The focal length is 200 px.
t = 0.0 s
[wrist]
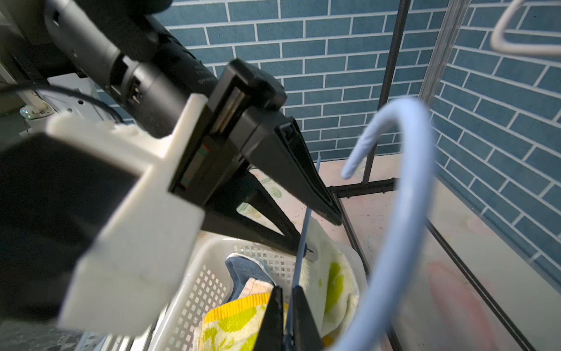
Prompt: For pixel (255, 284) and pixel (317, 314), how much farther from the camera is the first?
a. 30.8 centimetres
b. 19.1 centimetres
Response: b

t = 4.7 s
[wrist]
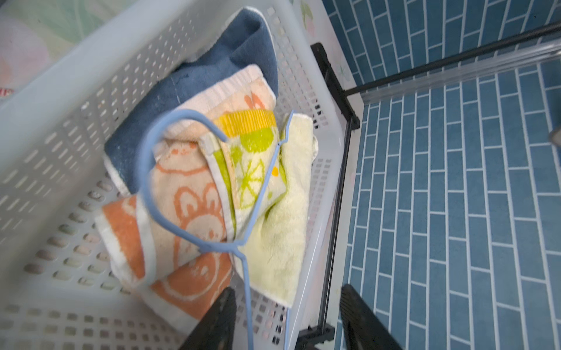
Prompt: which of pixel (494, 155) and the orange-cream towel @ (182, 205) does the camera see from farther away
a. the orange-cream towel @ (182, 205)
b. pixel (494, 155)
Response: b

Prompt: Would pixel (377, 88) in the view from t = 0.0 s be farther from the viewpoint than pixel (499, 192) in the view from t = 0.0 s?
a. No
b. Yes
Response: b

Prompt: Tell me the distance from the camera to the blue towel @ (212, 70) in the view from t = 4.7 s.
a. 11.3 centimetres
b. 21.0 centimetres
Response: b

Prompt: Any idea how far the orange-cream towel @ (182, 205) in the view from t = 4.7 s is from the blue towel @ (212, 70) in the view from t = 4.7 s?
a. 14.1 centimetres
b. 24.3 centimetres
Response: a

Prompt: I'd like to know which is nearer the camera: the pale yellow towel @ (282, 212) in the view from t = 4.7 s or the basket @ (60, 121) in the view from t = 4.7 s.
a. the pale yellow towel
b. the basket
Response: b

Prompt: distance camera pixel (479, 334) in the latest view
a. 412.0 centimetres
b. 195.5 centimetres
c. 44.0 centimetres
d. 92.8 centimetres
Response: c

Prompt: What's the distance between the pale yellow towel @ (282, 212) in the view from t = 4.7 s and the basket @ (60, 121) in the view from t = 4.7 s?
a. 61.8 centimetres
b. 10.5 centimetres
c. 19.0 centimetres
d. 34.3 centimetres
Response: c

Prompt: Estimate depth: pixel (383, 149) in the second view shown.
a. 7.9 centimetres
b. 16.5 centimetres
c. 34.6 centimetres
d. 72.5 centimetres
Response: d

